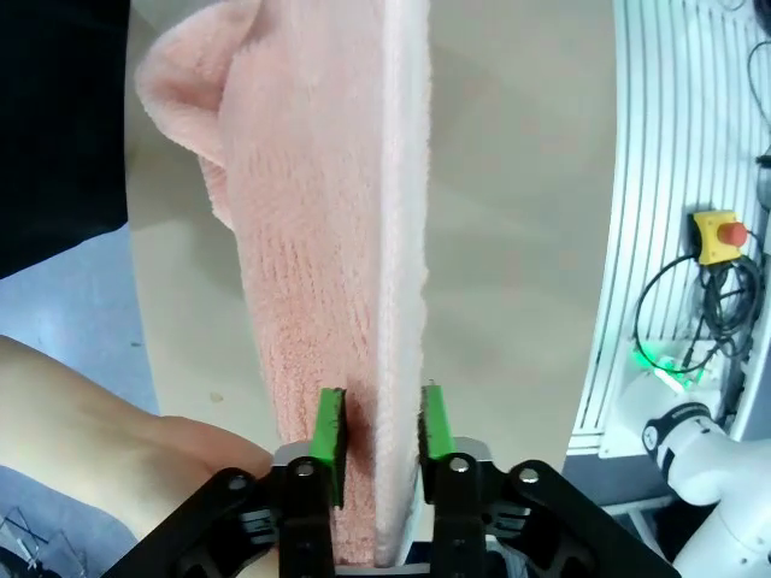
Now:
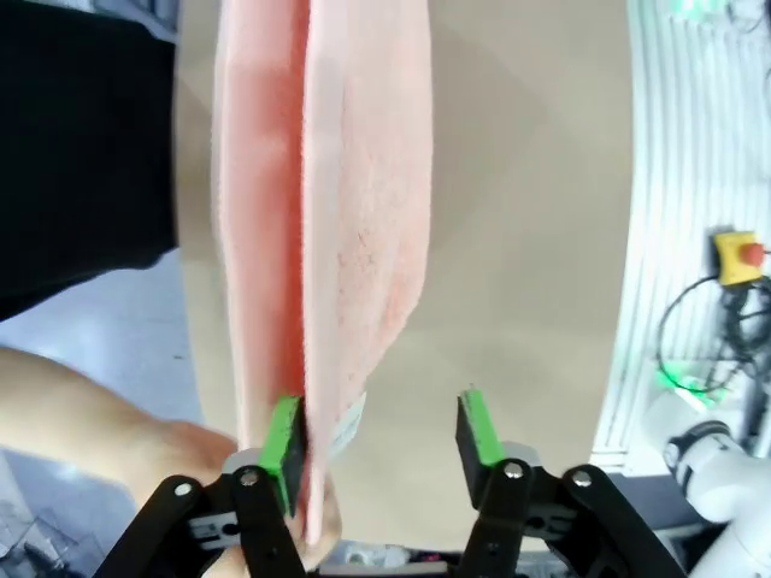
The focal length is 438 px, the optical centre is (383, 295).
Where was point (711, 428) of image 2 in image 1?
[691, 410]
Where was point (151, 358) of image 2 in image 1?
[109, 346]
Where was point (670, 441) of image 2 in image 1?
[649, 423]
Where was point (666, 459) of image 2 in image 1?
[645, 442]
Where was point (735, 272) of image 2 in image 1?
[715, 252]
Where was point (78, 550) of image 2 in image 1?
[49, 549]
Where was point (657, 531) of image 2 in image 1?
[630, 506]
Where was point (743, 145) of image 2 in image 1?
[724, 123]
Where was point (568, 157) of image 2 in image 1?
[548, 131]
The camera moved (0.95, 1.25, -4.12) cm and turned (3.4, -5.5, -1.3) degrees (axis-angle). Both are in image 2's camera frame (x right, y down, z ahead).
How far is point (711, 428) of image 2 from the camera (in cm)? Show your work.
Same point in image 1: (691, 410)
Lens distortion: too large to triangulate
Estimated depth ≈ 52.3 cm
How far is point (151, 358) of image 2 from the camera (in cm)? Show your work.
Same point in image 1: (109, 346)
Lens distortion: too large to triangulate
Estimated depth ≈ 168.9 cm
